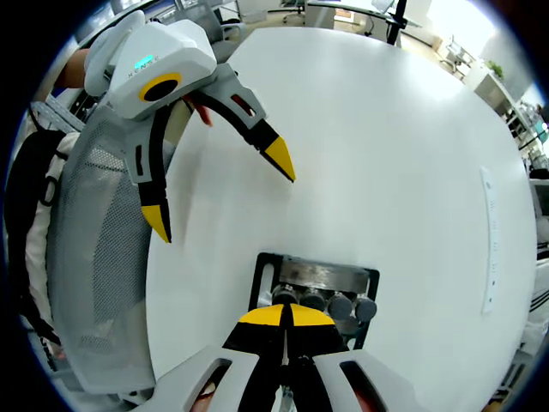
estimated 3D distance, point 391,301 to the vise at 317,274	11.7 centimeters
point 277,260 z distance from camera	19.1 centimeters
Euclidean distance point 296,247 to point 277,260	2.5 centimeters
d(point 184,279, point 159,99)	19.9 centimeters
